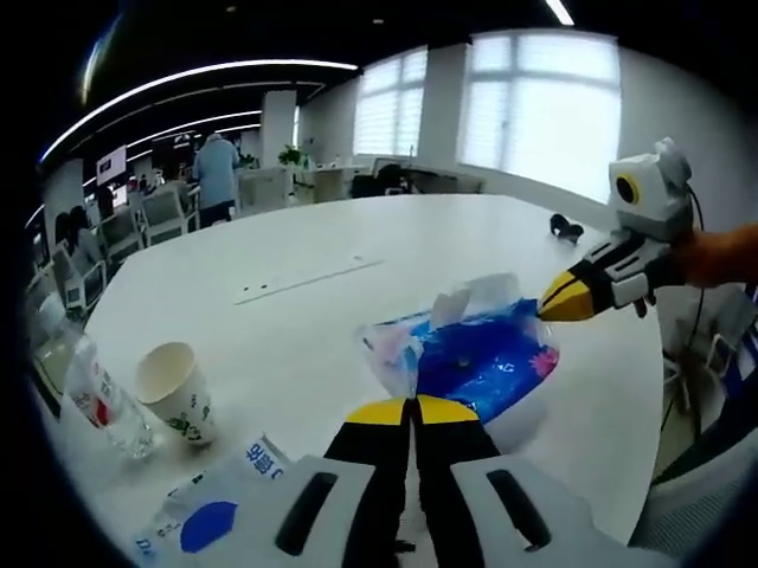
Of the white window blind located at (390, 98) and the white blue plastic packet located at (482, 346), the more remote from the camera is the white window blind.
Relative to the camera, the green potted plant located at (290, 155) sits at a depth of 2.88m.
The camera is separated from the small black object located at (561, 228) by 0.84m.
